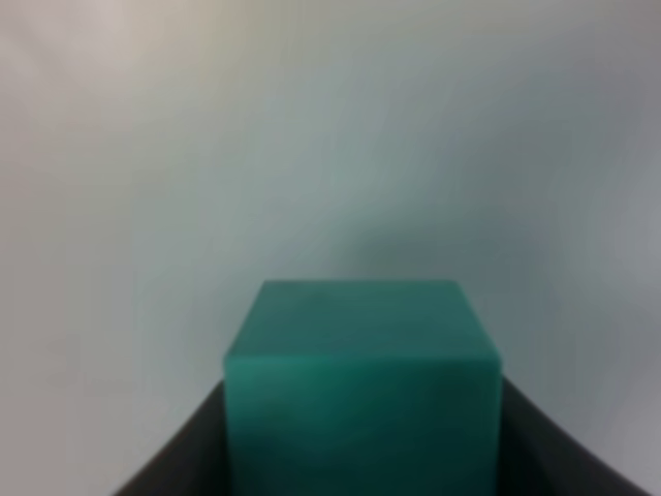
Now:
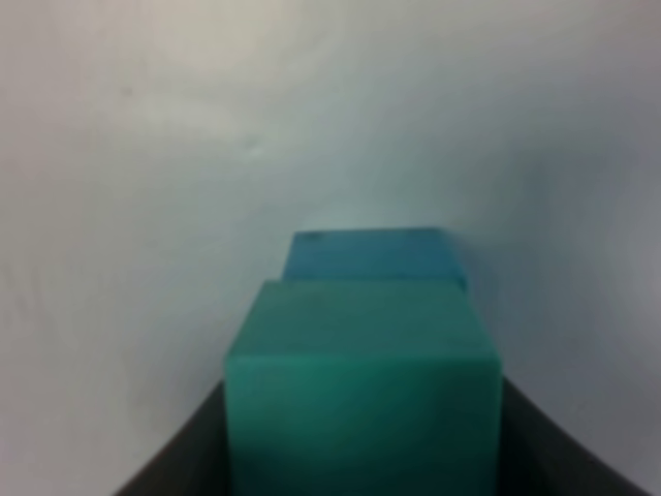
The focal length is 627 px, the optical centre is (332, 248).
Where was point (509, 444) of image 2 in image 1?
on the gripper
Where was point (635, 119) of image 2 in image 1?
out of view
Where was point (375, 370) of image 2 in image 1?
moved
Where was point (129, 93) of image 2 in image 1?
out of view
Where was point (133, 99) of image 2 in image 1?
out of view
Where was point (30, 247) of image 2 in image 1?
out of view
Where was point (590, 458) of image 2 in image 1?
on the gripper
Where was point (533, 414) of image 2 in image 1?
on the gripper
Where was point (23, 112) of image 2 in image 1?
out of view
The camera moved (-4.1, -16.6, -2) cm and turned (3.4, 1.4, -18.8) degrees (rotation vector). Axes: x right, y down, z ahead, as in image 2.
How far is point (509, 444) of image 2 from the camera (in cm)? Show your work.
In image 1: it moves with the camera, so can't triangulate
Estimated depth ≈ 10.9 cm
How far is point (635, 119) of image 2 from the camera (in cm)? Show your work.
In image 1: out of view, so can't triangulate
Estimated depth ≈ 17.4 cm
